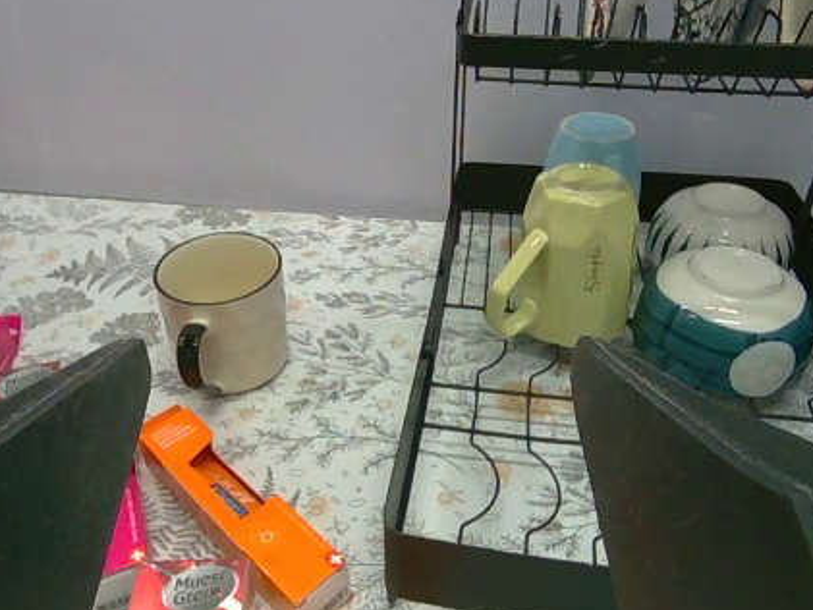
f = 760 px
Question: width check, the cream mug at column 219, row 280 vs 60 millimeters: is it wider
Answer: yes

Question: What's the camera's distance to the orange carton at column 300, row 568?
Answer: 386 millimeters

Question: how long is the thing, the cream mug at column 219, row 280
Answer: 117 millimeters

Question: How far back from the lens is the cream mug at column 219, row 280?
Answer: 553 millimeters

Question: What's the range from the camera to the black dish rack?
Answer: 502 millimeters

